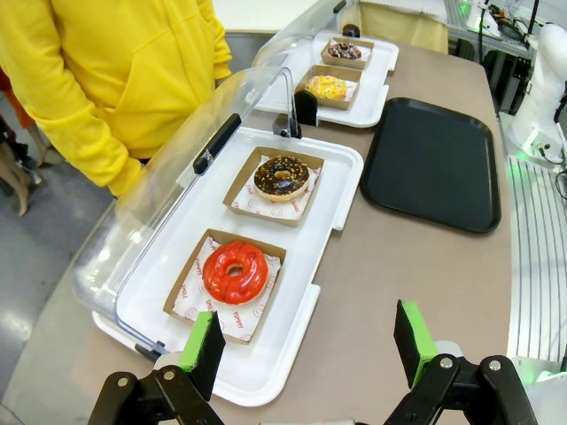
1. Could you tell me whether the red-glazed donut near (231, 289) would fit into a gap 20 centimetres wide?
Yes
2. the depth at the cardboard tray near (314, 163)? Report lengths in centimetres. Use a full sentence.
The range from the camera to the cardboard tray near (314, 163) is 55.8 centimetres.
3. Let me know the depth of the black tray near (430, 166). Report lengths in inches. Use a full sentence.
The estimated depth of the black tray near (430, 166) from the camera is 22.3 inches.
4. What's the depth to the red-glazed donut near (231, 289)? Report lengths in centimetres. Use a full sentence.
The distance between the lens and the red-glazed donut near (231, 289) is 41.3 centimetres.
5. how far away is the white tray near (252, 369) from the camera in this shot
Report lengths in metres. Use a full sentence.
The estimated depth of the white tray near (252, 369) from the camera is 0.381 metres.
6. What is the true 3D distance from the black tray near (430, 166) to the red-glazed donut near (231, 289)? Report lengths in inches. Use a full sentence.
As the crow flies, the black tray near (430, 166) to the red-glazed donut near (231, 289) is 16.9 inches.
